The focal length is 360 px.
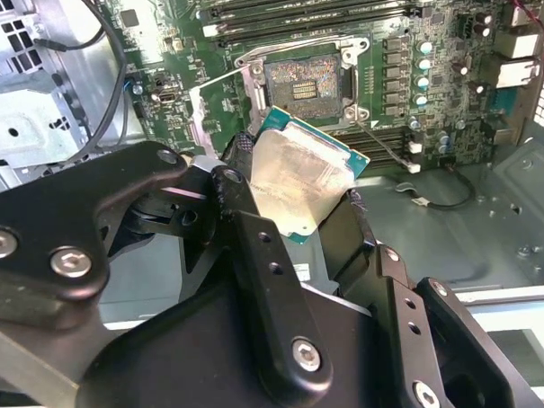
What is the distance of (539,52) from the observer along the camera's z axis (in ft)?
0.791

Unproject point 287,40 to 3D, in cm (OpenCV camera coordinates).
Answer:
(1.1, -12.2, 26.4)

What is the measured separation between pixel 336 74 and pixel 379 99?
4.3cm

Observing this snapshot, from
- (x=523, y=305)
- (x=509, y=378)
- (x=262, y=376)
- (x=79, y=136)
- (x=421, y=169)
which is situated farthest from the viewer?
(x=421, y=169)

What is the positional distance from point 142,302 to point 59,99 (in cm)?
14.2

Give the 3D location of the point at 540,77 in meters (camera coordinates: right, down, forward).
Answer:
(0.187, -0.088, 0.246)

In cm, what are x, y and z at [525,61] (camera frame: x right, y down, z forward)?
(17.5, -9.9, 24.4)

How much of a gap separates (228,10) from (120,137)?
0.155 m

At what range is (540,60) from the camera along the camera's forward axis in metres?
0.242

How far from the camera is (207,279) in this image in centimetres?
9.4

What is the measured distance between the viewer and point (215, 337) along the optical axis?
0.065 m

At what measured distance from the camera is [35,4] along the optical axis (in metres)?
0.265

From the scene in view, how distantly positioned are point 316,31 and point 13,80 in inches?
8.20

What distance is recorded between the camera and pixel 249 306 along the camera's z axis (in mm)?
71

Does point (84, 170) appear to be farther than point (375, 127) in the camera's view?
No

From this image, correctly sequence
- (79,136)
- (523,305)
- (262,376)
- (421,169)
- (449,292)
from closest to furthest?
1. (262,376)
2. (449,292)
3. (523,305)
4. (79,136)
5. (421,169)

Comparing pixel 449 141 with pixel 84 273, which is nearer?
pixel 84 273

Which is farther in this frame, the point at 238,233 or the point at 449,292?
the point at 449,292

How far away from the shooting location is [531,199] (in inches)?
9.35

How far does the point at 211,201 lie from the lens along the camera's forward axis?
10.9 cm

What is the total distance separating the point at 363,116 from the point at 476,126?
98 millimetres

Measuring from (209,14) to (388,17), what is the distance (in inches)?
5.04

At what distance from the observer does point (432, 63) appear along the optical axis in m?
0.273
